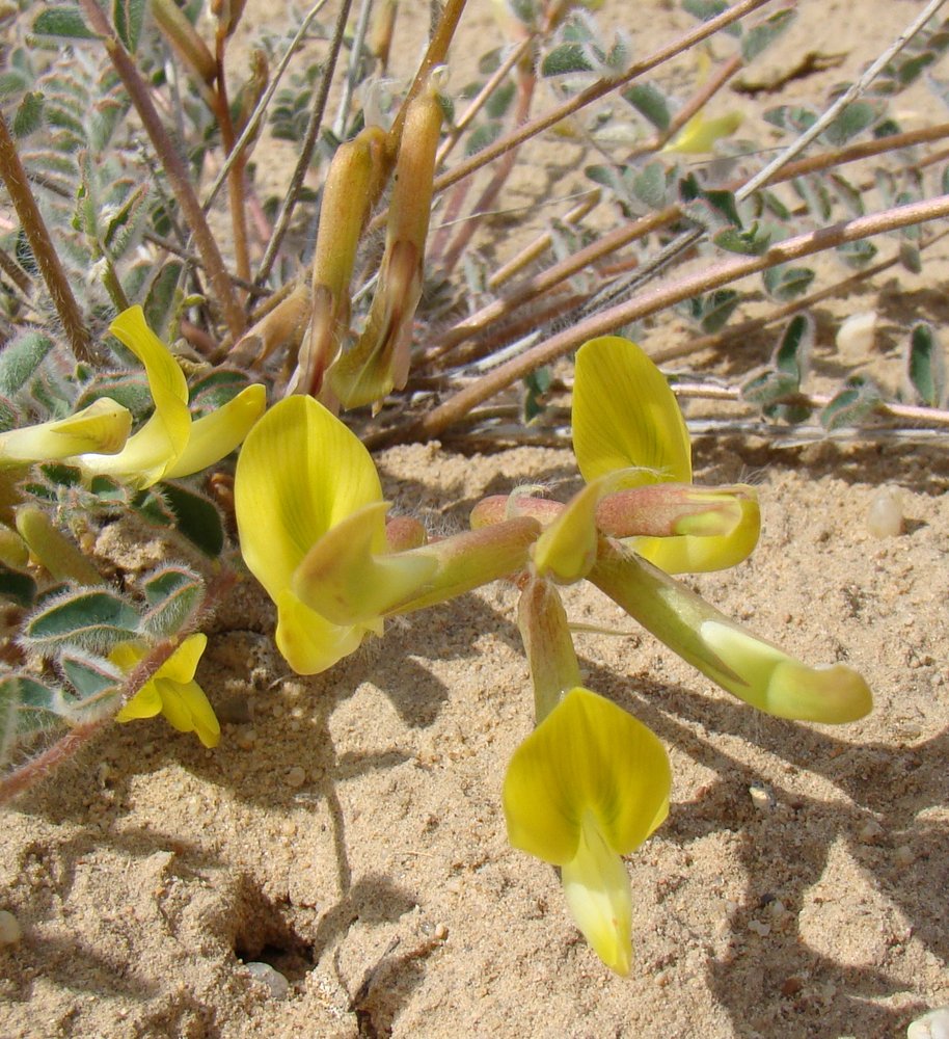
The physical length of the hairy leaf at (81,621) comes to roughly 1.1 cm.
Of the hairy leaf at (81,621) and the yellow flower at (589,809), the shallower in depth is the yellow flower.
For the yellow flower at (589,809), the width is 1.2 cm.
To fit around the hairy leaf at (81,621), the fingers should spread 0.5 cm.
